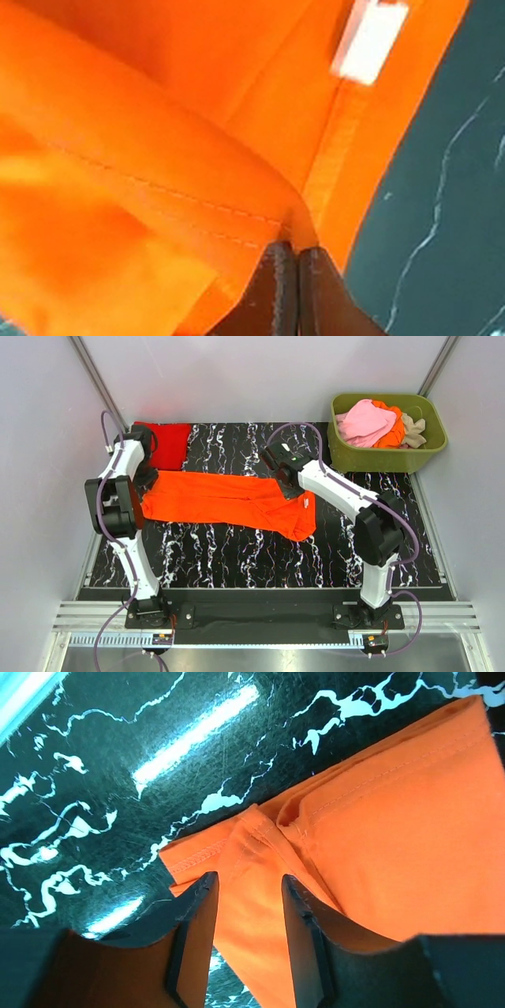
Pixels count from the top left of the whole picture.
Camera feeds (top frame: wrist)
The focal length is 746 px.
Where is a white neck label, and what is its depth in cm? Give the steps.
Location: (367, 38)
Endpoints: (349, 80), (383, 3)
Span in the image = sqrt((383 - 349)^2 + (80 - 3)^2) = 84 px
Physical span ≈ 2.7 cm
Depth = focal length * physical span / span in the image = 746 * 2.7 / 84 = 24.0 cm
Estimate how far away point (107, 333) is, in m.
0.22
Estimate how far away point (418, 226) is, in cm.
29.4
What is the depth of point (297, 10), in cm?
23.5
